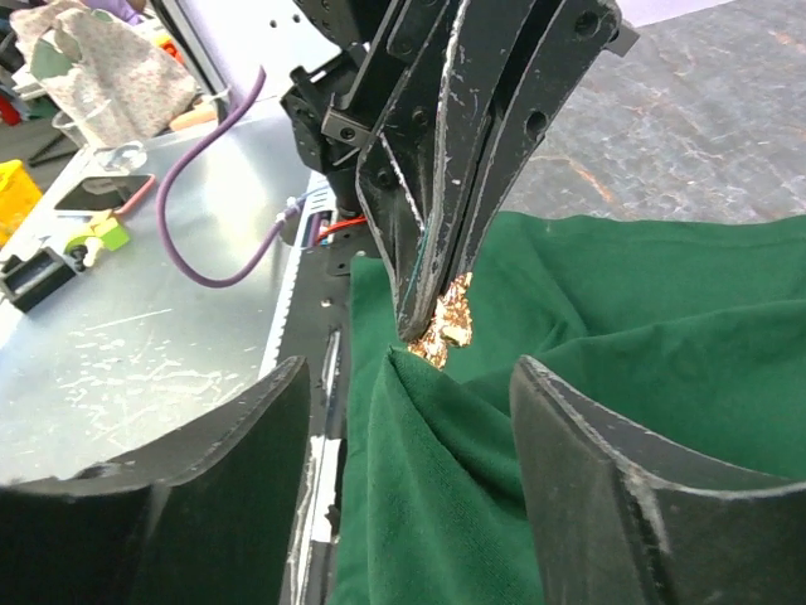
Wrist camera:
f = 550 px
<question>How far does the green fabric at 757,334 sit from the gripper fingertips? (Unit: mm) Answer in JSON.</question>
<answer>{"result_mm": 272}</answer>
